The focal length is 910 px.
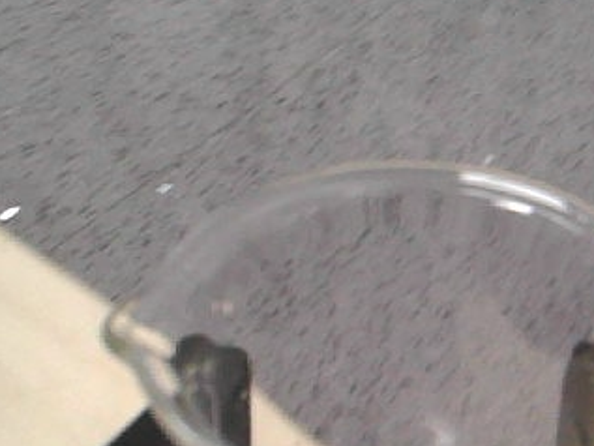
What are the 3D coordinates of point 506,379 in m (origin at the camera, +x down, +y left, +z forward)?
(0.047, -0.062, 0.270)

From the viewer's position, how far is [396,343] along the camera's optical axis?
1.027ft

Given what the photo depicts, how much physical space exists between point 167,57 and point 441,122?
0.390ft

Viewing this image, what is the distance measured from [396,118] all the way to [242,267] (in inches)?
6.09

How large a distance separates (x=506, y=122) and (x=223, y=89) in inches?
4.52

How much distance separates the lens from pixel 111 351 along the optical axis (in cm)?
26.0

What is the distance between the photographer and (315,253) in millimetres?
277

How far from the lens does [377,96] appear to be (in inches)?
14.62

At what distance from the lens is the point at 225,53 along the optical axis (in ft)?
1.288

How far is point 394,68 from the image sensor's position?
385 mm

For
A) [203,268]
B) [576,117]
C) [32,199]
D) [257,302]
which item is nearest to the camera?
[203,268]

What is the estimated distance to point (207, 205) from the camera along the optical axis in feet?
1.073

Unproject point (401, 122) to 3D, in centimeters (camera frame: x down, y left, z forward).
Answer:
(-3.9, -4.1, 35.8)

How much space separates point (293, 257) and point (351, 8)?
184 millimetres

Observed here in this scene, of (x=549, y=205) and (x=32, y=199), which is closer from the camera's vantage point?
(x=549, y=205)

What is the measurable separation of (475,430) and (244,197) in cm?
11.4

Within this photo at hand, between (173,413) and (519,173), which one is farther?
(519,173)

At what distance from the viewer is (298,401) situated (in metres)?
0.321

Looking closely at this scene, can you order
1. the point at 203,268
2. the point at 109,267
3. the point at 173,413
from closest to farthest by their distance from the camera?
the point at 173,413, the point at 203,268, the point at 109,267

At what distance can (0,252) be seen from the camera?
0.944 ft

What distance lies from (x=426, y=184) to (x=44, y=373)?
0.113 metres

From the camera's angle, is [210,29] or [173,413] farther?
[210,29]

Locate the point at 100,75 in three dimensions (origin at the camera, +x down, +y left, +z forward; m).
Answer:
(-0.060, 0.078, 0.381)
